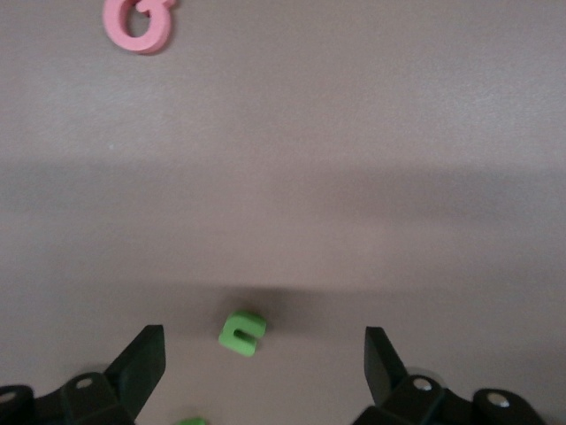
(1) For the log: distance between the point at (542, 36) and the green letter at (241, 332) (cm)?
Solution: 23.8 cm
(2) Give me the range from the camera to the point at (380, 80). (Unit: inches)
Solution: 7.3 in
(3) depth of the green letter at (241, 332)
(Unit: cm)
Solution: 21.8 cm
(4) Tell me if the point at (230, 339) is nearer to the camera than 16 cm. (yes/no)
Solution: No
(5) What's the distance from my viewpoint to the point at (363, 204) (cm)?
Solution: 20.0 cm
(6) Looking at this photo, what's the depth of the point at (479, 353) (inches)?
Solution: 8.5 in
